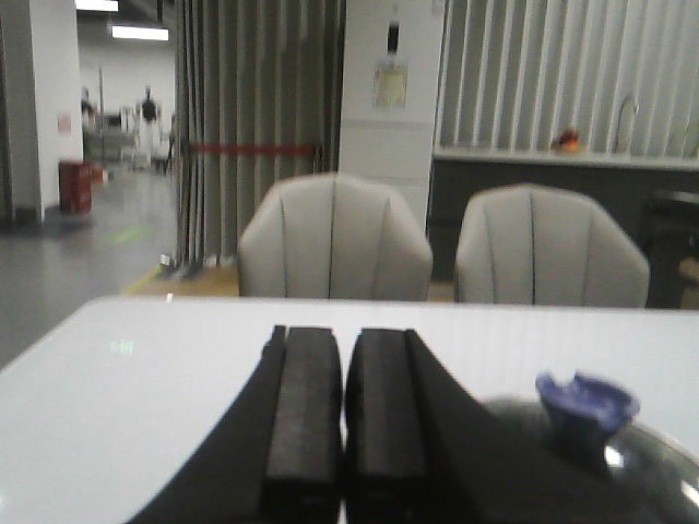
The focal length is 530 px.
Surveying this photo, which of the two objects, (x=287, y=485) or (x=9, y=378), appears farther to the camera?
(x=9, y=378)

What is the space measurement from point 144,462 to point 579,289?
1.150 metres

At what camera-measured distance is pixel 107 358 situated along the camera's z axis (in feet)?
2.148

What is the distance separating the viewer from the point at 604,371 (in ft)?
2.281

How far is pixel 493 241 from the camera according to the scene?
133.9 cm

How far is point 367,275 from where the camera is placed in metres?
1.342

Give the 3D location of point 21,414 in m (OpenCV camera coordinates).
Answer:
(-0.319, 0.171, 0.522)

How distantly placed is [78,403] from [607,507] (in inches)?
23.34

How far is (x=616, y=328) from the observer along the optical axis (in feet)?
2.842

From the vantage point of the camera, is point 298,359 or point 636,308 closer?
point 298,359

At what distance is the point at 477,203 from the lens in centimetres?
136.8

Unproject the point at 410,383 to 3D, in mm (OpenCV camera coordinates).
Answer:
(10, 25, 92)

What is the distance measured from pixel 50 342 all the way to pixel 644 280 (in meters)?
1.209

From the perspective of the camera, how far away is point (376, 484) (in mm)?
73

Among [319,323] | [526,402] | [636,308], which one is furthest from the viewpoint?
[636,308]

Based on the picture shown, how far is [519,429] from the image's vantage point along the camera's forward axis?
1.275 feet

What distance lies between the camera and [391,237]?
131.9 centimetres

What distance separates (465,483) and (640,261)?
1.378 meters

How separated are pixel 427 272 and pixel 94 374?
815mm

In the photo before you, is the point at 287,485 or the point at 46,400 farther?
the point at 46,400

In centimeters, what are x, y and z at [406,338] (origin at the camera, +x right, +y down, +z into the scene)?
(1.1, 2.0, 10.3)

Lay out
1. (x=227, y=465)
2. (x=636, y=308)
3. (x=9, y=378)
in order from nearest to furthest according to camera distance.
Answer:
1. (x=227, y=465)
2. (x=9, y=378)
3. (x=636, y=308)

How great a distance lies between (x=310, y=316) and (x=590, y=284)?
0.812 meters
